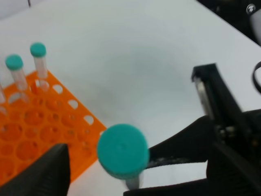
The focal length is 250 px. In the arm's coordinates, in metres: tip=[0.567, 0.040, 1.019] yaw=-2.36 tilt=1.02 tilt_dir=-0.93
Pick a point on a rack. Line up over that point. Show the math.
Rack: at (24, 139)
Where the gripper would land: (139, 159)
Offset right in the image ≈ -0.104 m
Offset up in the image ≈ 0.101 m
Image right, in the arm's axes = (cos(yaw), sin(yaw)) = (cos(-2.36), sin(-2.36)) = (-0.710, -0.704)
Image up, in the arm's axes = (-sin(yaw), cos(yaw)) = (0.704, -0.710)
Move = offset right · image right + offset up · image up = -0.104 · (-0.710, -0.704) + 0.101 · (0.704, -0.710) = (0.145, 0.002) m
Target = tip + move = (0.567, 0.040) + (0.145, 0.002) = (0.712, 0.042) m
Length of the move = √(0.145² + 0.002²) = 0.145 m
Lined up already (within 0.02 m)? 0.145 ≥ 0.02, so no
